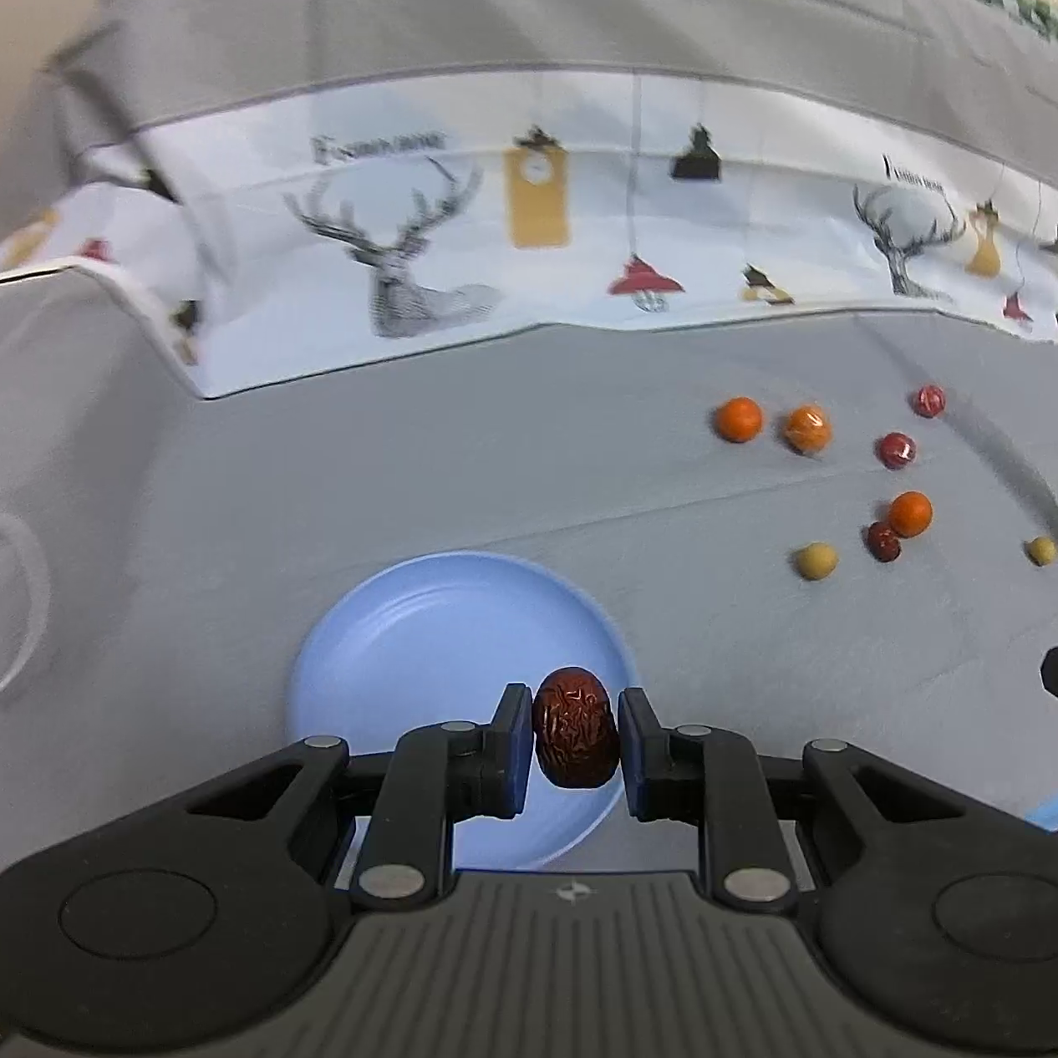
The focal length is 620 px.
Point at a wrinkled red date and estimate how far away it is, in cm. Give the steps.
Position in the image: (577, 726)
Edges: (569, 666), (582, 789)
Span in the image = √((582 - 569)² + (789 - 666)²) = 124 px
Real span ≈ 2.8 cm
Depth = focal length · real span / span in the image = 620 · 2.8 / 124 = 14.0 cm
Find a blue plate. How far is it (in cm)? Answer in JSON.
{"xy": [397, 662], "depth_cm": 36.0}
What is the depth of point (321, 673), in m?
0.337
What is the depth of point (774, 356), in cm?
56.5
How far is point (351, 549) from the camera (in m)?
0.406
